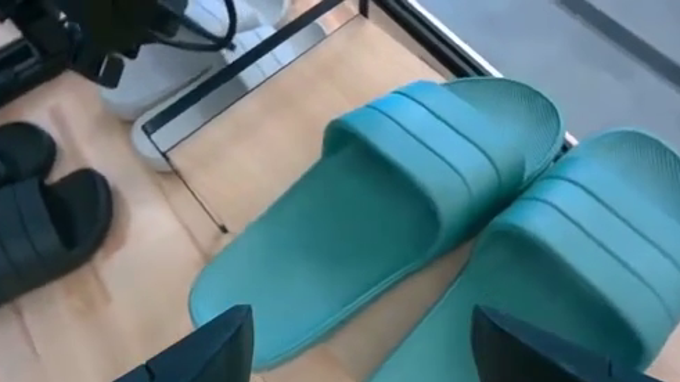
**If depth keying removed only the more distant of the teal slide @ (434,154) and the black slide @ (36,223), would the black slide @ (36,223) stay in the picture?**
no

**Reading the image from its top edge downward, does the teal slide @ (434,154) come before the black slide @ (36,223)?**
yes

**If the black slide @ (36,223) slid into the teal slide @ (434,154), which way would the teal slide @ (434,154) get knocked from the camera's view, right or left?**
right

**If I put my fingers on the left side of the teal slide @ (434,154), from the camera's view, are they between the teal slide @ (434,154) and the black slide @ (36,223)?**
yes

**First claim: the black slide @ (36,223) is closer to the camera than the teal slide @ (434,154). Second claim: the teal slide @ (434,154) is closer to the camera than the black slide @ (36,223). Which should be rejected, the first claim or the second claim?**
the first claim

